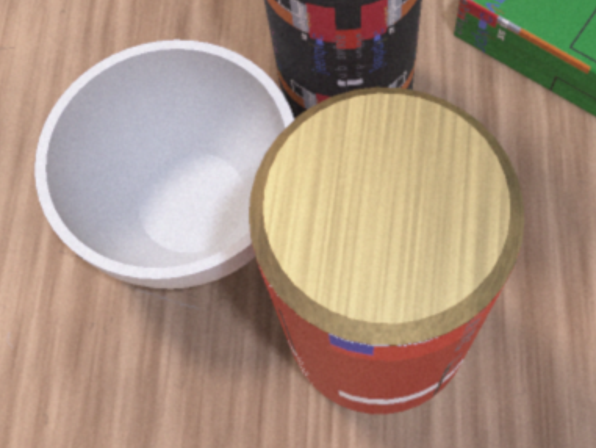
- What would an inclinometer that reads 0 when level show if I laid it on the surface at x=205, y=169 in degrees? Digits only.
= 0
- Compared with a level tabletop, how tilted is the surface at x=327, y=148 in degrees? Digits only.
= 0
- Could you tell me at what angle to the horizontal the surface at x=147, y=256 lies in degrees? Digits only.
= 49
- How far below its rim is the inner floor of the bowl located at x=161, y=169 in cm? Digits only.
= 4.5
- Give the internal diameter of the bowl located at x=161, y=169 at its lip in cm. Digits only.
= 8.2
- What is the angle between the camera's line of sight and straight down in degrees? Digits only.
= 21
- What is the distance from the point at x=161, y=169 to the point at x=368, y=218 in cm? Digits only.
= 15.8
